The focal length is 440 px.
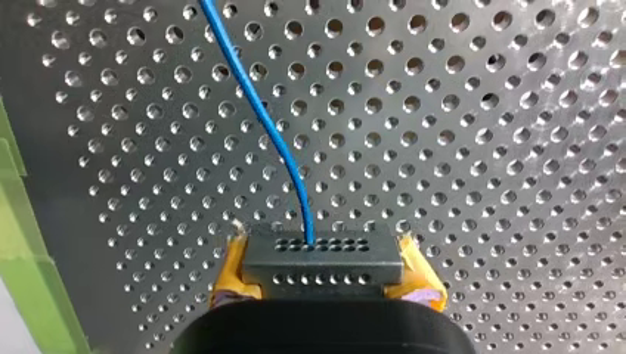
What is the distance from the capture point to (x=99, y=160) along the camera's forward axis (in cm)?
26.5

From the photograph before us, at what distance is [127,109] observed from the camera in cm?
24.7

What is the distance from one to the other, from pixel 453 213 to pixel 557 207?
0.061 m

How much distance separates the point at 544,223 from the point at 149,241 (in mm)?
252

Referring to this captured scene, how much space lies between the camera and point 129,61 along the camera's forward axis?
0.233 meters

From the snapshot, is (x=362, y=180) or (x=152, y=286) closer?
(x=362, y=180)

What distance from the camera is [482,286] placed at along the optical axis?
0.303 meters

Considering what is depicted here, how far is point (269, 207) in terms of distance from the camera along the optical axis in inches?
10.90

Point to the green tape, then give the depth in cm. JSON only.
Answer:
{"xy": [16, 221], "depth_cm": 29.2}

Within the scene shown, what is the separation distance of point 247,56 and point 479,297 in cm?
22.0

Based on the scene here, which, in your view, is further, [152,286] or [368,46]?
[152,286]

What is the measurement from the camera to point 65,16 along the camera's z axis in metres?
0.223

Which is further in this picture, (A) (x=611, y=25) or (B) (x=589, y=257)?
(B) (x=589, y=257)

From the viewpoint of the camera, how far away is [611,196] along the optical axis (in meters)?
0.264

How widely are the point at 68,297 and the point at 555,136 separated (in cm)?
34.1

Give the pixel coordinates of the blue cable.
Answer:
(259, 111)

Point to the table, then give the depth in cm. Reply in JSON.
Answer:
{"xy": [479, 148], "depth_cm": 24.9}

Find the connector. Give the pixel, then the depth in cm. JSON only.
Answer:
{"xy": [322, 255], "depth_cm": 11.6}

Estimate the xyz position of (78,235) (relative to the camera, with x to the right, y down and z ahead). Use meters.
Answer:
(-0.156, 0.030, 0.296)

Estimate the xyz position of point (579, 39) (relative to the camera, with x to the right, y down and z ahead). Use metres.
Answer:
(0.129, -0.073, 0.217)

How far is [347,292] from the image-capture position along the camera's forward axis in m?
0.115
